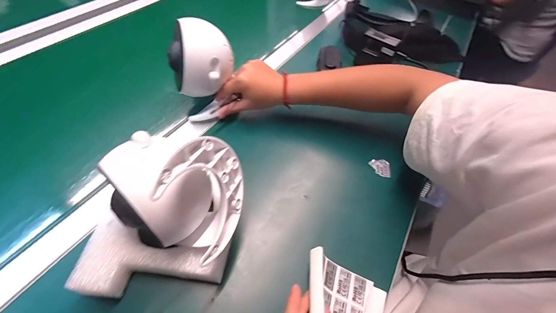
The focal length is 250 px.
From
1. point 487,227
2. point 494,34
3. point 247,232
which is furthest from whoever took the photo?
point 494,34

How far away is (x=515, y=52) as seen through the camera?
1.026 m

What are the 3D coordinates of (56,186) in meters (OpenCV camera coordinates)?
(-0.424, 0.057, 0.473)

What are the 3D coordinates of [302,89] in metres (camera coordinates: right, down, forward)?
(0.039, -0.108, 0.397)

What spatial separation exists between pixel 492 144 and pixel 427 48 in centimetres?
46.5

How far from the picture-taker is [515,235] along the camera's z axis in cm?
19.9

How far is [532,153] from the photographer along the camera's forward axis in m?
0.190

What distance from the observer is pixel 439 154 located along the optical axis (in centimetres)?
27.2

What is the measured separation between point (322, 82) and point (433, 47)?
0.382 meters

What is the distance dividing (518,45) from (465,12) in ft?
1.512

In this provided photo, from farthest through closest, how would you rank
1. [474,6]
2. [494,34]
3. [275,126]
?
1. [494,34]
2. [474,6]
3. [275,126]

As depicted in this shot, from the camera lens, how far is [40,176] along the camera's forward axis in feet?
1.520

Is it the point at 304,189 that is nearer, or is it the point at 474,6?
the point at 304,189

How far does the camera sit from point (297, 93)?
40.0cm

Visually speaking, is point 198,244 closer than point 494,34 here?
Yes

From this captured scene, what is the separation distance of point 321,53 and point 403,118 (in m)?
0.256

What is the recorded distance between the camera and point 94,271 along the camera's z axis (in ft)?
0.830

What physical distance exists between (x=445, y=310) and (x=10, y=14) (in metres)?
1.490

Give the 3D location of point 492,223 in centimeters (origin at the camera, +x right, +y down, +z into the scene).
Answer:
(18.8, 5.9, 21.7)

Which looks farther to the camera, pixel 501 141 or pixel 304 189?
pixel 304 189

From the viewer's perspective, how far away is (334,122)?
0.464 metres

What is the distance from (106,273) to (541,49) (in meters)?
1.528

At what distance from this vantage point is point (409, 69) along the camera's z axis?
1.185ft
